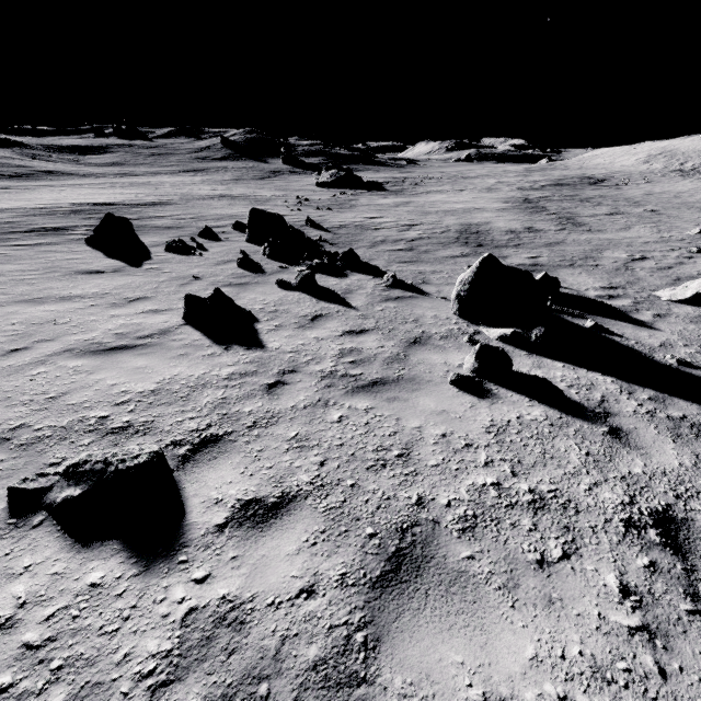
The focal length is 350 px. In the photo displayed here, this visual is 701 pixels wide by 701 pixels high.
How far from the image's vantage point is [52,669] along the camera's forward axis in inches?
71.6

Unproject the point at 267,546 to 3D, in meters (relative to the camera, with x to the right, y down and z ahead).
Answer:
(-0.60, 1.41, 2.53)

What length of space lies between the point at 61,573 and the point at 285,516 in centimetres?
145

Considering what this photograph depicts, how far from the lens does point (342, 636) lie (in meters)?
2.02

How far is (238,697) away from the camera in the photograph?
69.1 inches

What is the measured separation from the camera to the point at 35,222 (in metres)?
17.3

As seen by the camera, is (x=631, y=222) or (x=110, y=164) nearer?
(x=631, y=222)

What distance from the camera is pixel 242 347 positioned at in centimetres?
570

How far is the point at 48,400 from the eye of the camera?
409 cm

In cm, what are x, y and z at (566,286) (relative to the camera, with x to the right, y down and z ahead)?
(603, -179, 977)

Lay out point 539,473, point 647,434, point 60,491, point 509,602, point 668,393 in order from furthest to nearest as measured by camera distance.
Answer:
point 668,393 > point 647,434 > point 539,473 > point 60,491 > point 509,602

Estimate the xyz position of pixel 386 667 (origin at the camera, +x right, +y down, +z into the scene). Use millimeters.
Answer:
(193, 1717, 1898)

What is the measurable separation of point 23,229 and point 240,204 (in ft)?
42.4

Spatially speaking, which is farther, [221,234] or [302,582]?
[221,234]

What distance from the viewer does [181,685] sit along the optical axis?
1.79 metres

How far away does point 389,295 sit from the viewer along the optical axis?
340 inches

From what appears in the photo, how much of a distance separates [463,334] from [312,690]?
576 cm

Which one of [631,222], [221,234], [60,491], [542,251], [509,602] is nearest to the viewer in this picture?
[509,602]

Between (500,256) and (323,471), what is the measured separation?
1228cm

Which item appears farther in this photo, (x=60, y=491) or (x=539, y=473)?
(x=539, y=473)

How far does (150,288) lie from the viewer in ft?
28.0

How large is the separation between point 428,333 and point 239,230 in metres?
13.5

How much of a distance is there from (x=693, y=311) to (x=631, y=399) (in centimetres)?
561
